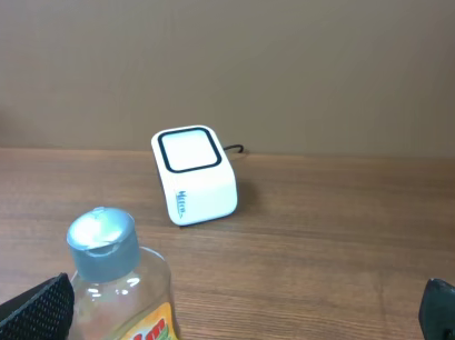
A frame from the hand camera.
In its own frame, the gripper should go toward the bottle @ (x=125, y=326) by 2.4 inches to the left and 3.1 inches down.
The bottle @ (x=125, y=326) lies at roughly 7.1 inches from the camera.
